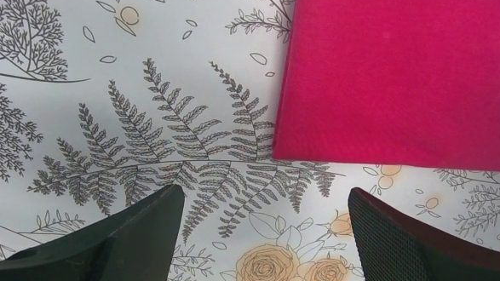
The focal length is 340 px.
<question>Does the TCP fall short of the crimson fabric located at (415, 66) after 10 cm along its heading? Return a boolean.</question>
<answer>false</answer>
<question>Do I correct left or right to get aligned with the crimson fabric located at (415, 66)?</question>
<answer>right</answer>
